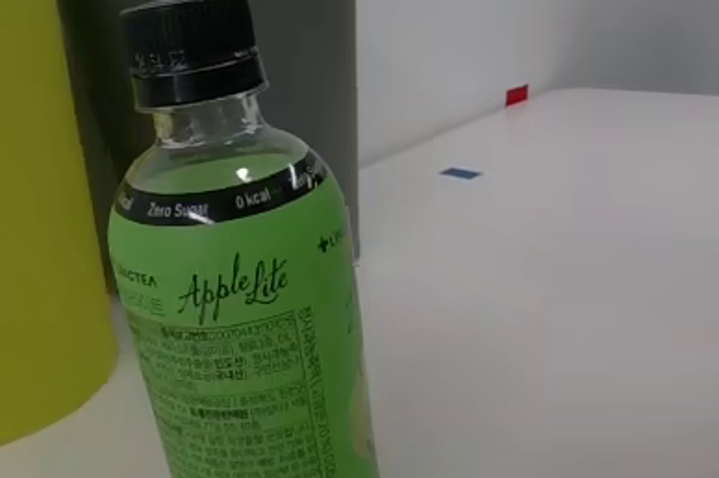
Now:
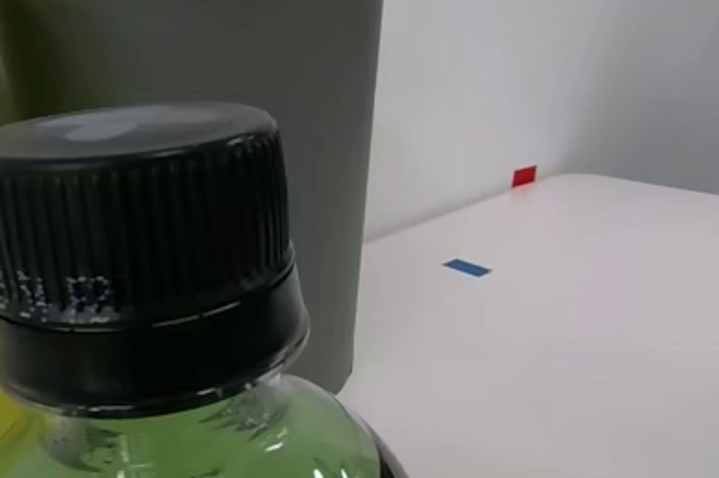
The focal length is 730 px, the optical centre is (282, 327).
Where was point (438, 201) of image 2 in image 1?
[435, 122]
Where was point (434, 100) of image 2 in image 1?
[424, 31]
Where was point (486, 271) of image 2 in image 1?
[478, 174]
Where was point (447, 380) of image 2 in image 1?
[437, 256]
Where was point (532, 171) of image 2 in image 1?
[524, 90]
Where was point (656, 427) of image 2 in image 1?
[604, 272]
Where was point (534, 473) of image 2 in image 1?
[502, 310]
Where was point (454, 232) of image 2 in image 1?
[450, 147]
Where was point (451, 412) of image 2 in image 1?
[438, 276]
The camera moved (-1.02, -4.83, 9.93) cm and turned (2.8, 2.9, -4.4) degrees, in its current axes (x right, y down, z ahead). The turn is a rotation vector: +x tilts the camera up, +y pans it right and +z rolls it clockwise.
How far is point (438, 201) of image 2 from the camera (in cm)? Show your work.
Match in image 1: (435, 122)
Lens distortion: small
With the camera's turn undone = (435, 122) rotated by (-2.8, -2.9, 4.4) degrees = (409, 172)
Shift in x = 409 − 438 = -29 px
Pixels from centre = 409 − 282 = 127 px
Depth = (focal length × move right − pixels from centre × move ahead) / shift = (730 × (-1.02) − 127 × 9.93) / (-29) = (-744.6 − 1261.11) / (-29) = -2005.71 / (-29) = 69.2 cm
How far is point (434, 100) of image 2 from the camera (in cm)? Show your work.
Match in image 1: (424, 31)
Lens distortion: small
With the camera's turn undone = (424, 31) rotated by (-2.8, -2.9, 4.4) degrees = (404, 84)
Shift in x = 404 − 434 = -30 px
Pixels from centre = 404 − 282 = 122 px
Depth = (focal length × move right − pixels from centre × move ahead) / shift = (730 × (-1.02) − 122 × 9.93) / (-30) = (-744.6 − 1211.46) / (-30) = -1956.06 / (-30) = 65.2 cm
